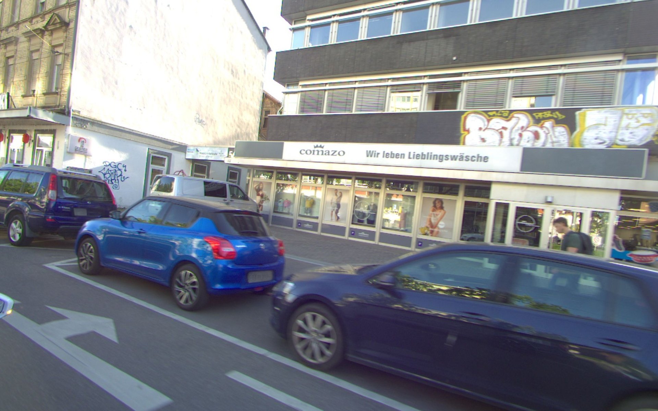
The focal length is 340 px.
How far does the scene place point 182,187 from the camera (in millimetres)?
12604

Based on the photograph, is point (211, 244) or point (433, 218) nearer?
point (211, 244)

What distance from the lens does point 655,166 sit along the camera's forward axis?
33.1ft

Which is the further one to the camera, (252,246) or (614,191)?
(614,191)

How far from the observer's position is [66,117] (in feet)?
48.8

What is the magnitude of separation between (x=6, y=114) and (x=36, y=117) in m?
2.40

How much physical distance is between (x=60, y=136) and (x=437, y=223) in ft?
55.3

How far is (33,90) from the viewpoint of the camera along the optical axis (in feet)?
57.0

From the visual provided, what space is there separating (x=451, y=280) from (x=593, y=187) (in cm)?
819

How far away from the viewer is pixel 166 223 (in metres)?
5.17

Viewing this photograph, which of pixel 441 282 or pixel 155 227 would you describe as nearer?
pixel 441 282

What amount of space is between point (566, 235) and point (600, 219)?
6.31 meters

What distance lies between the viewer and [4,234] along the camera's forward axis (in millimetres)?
8527

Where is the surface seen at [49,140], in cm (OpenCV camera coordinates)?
(-1414, -360, 1704)

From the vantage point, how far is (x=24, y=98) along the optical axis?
56.4 ft

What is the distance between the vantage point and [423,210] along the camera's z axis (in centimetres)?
1342

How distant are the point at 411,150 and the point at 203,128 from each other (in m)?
14.5

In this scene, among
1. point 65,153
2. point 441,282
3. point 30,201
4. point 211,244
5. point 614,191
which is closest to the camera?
point 441,282

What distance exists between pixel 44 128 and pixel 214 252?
17.2m

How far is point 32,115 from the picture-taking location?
1387 cm

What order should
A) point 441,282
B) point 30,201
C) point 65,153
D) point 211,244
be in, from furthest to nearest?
point 65,153 > point 30,201 > point 211,244 > point 441,282

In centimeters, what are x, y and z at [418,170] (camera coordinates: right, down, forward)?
(314, -150, 1197)

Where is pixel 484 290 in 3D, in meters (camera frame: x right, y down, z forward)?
(1.86, 0.88, 4.07)
